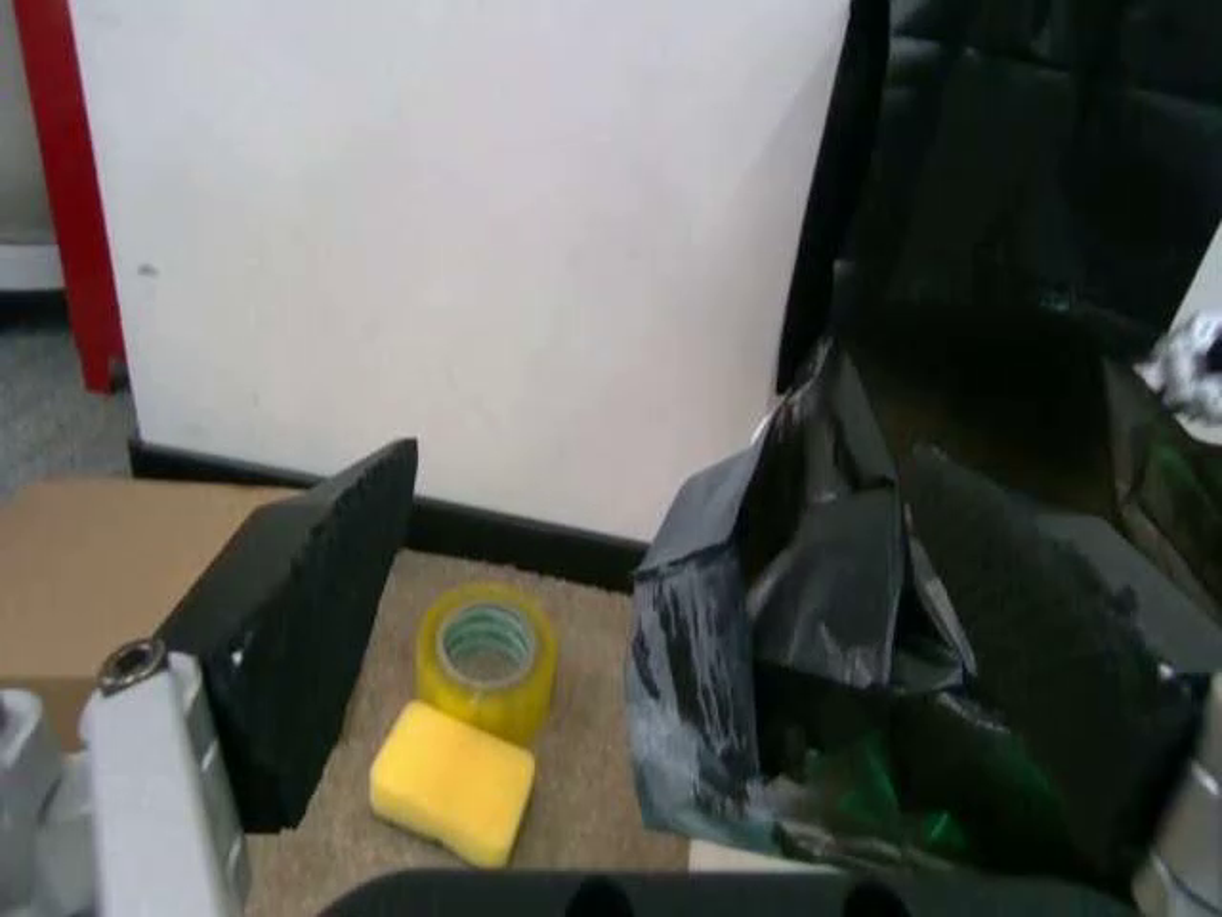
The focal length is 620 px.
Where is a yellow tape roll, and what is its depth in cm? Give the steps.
Pixel: (485, 640)
Edge pixels: (420, 624), (553, 683)
Apparent size = √((553 − 420)² + (683 − 624)²) = 145 px
Actual size ≈ 12.3 cm
Distance from the camera = focal length × actual size ÷ apparent size = 620 × 12.3 ÷ 145 = 52.6 cm
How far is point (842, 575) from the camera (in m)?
0.253
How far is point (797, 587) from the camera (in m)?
0.261
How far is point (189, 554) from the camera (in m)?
0.518
